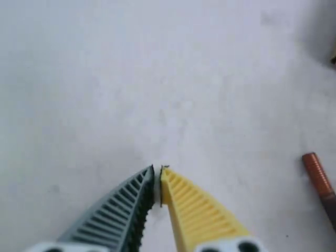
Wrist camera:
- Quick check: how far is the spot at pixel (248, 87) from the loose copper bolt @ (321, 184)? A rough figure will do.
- Estimated: 80 mm.
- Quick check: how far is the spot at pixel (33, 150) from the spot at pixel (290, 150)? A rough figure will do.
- Estimated: 173 mm.
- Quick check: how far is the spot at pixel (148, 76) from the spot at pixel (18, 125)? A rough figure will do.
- Estimated: 96 mm.
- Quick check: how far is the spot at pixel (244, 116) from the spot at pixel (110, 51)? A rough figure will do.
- Estimated: 111 mm.
